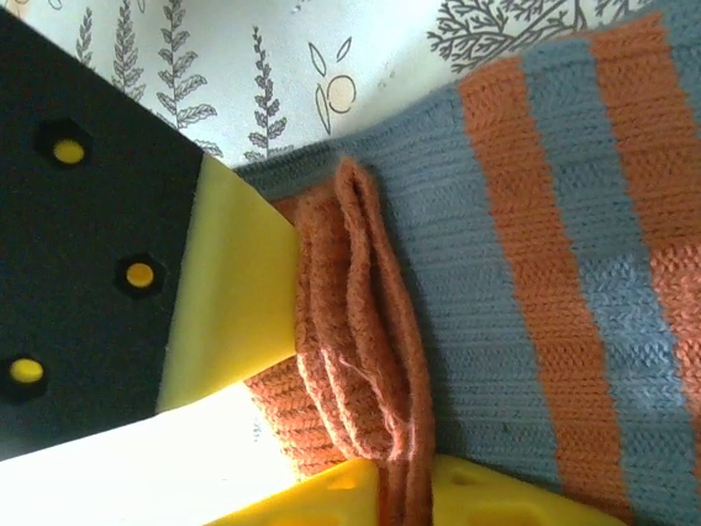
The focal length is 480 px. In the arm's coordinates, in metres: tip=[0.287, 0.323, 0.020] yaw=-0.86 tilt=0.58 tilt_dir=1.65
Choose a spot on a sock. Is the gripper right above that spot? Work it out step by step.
Sock: pixel (585, 196)
Where the gripper would land: (404, 479)
Gap right in the picture: about 0.032 m
Gap up in the picture: about 0.052 m
Picture right, in the arm's axes = (cos(yaw), sin(yaw)) = (cos(-0.86), sin(-0.86)) = (0.652, -0.758)
Picture up, in the arm's axes = (-sin(yaw), cos(yaw)) = (0.758, 0.652)
Move = gap right * picture right + gap up * picture up = 0.032 * (0.652, -0.758) + 0.052 * (0.758, 0.652) = (0.060, 0.010) m
New position = tip + move = (0.287, 0.323) + (0.060, 0.010) = (0.347, 0.333) m
Distance to move = sqrt(0.060^2 + 0.010^2) = 0.061 m
Lined up (within 0.02 m)? 0.061 >= 0.02, so no
